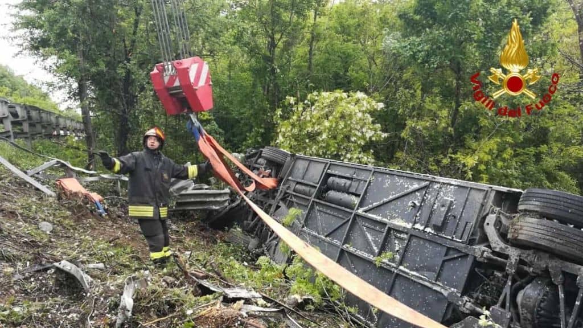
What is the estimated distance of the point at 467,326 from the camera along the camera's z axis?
10.8ft

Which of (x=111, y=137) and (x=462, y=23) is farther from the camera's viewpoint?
(x=111, y=137)

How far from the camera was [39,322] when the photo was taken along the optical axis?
266 cm

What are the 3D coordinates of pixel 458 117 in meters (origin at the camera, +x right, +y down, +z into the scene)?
(4.29, -1.21, 9.61)

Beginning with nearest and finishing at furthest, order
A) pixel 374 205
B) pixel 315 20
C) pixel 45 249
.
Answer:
pixel 45 249 < pixel 374 205 < pixel 315 20

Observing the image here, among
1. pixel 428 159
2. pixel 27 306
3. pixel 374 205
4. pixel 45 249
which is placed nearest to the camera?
pixel 27 306

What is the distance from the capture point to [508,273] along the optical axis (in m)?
3.33

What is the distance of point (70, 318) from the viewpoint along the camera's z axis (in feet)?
9.02

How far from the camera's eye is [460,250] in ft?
12.1

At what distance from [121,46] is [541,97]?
10.1 meters

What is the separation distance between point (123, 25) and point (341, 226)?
268 inches

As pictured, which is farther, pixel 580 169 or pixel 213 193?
pixel 580 169

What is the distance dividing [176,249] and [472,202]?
3919 millimetres

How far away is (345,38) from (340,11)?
3.07ft

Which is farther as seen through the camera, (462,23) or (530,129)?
(530,129)

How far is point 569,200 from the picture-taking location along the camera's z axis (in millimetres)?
3164

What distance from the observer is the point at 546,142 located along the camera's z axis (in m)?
9.94

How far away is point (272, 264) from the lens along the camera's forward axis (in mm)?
5320

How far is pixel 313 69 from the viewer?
39.5 feet

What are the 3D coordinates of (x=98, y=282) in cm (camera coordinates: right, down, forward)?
(-166, 102, 321)

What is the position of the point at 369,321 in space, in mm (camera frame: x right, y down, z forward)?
(877, 1776, 4219)

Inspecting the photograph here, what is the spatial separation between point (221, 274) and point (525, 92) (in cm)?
783

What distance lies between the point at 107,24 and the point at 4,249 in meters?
6.21
